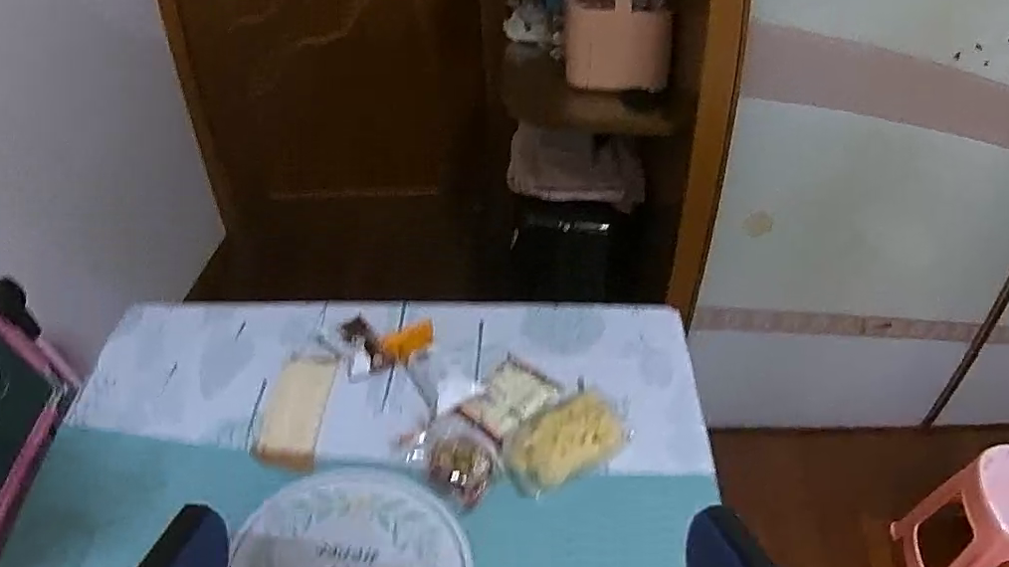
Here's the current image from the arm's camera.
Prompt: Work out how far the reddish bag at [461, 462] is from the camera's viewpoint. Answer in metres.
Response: About 0.485 metres.

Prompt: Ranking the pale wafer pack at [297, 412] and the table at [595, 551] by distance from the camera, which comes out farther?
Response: The pale wafer pack is further.

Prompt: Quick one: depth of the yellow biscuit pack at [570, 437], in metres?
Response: Depth: 0.490 metres.

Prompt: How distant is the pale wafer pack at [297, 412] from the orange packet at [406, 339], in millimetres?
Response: About 130 millimetres, straight-line.

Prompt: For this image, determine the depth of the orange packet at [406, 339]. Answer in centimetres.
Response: It's 60.3 centimetres away.

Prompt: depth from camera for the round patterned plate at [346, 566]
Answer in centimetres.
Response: Estimated at 45.1 centimetres.

